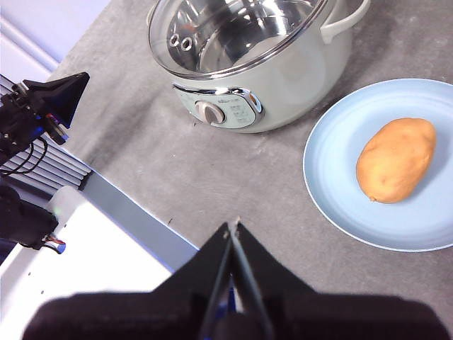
The depth of the potato relative to the lid, from the camera's perspective: closer.
The move from the plate at column 340, row 191 to the steamer at column 261, row 78 in camera left/right, up/down and forward/back is 3.7 inches to the left, 4.9 inches up and 1.0 inches back.
to get centred horizontally in the frame, the potato needs to go left.
The horizontal direction the plate at column 340, row 191 must move in the image to reach the lid is left.
The way the potato must go, vertically in the frame, to land at the steamer is up.
